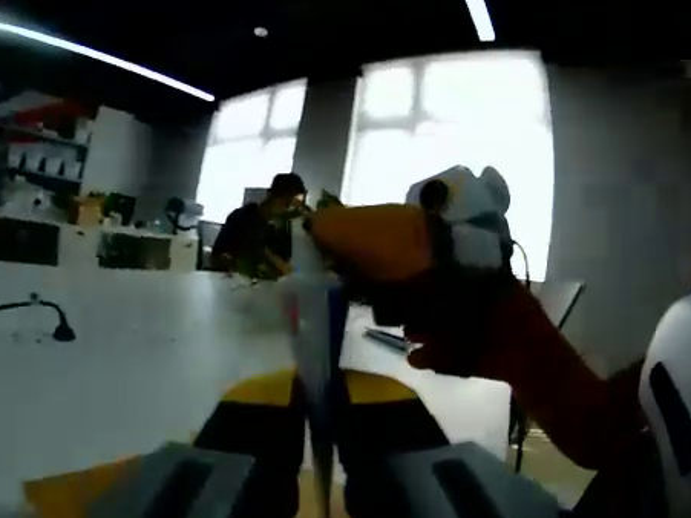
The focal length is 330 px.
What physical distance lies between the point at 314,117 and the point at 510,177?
6.841 ft

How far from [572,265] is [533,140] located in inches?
39.59

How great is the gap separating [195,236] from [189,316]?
9.716 feet

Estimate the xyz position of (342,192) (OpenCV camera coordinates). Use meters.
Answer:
(-0.026, -0.618, 2.940)

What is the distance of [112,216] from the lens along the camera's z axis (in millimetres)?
2804

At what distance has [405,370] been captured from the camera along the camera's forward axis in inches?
23.73

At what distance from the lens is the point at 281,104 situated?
3456 millimetres

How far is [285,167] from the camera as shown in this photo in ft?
10.992

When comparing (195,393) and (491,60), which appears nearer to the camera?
(195,393)

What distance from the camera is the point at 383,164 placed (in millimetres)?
2771

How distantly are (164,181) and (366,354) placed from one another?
5419 mm

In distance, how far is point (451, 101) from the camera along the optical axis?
244.6cm

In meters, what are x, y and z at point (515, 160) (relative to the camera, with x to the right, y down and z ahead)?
(1.348, -0.737, 2.176)

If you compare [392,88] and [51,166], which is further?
[51,166]

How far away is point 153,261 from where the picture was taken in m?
3.030

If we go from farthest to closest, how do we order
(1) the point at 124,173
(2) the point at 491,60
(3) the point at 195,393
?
(1) the point at 124,173, (2) the point at 491,60, (3) the point at 195,393

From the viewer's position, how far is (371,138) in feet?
9.319

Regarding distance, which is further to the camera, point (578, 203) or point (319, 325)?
point (578, 203)

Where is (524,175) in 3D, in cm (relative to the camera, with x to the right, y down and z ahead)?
(139.6, -60.7, 214.1)

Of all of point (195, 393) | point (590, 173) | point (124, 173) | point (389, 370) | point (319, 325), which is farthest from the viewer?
point (124, 173)

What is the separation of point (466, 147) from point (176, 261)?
2.945 m

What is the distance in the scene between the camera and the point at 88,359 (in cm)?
33.5

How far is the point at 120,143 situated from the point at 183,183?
1419 millimetres
